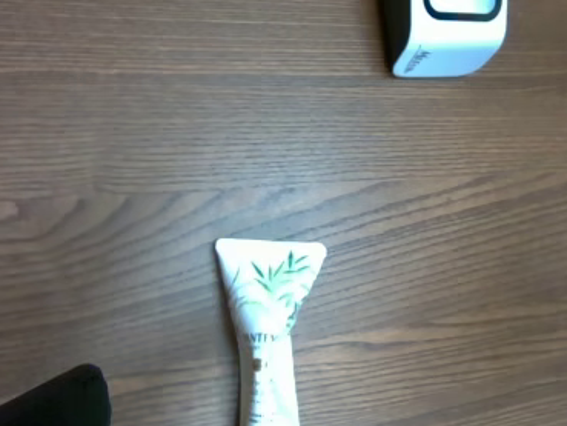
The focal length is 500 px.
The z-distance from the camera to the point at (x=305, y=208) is 393 mm.
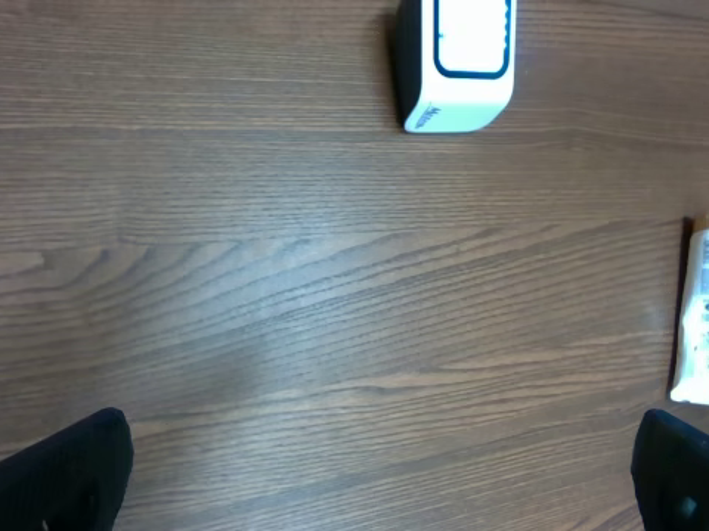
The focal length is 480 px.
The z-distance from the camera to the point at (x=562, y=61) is 503 mm.
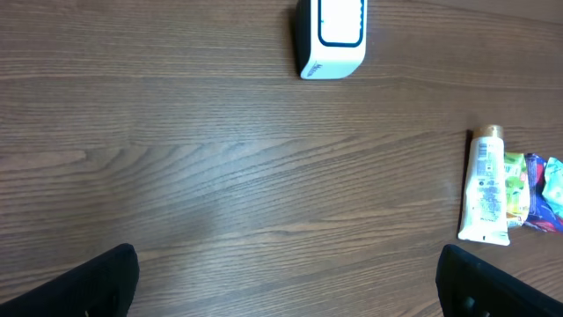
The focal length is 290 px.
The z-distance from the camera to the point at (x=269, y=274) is 380 mm.
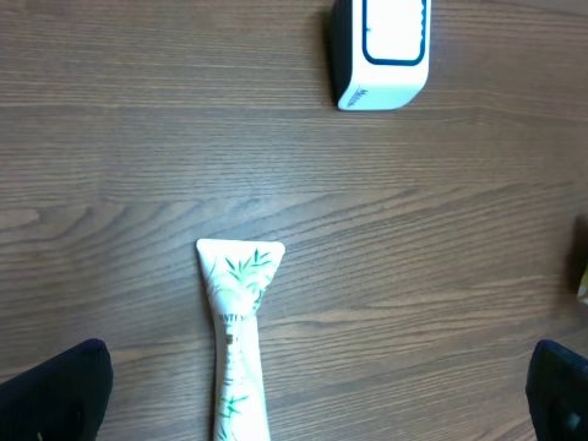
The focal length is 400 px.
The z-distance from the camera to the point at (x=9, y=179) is 329 mm.
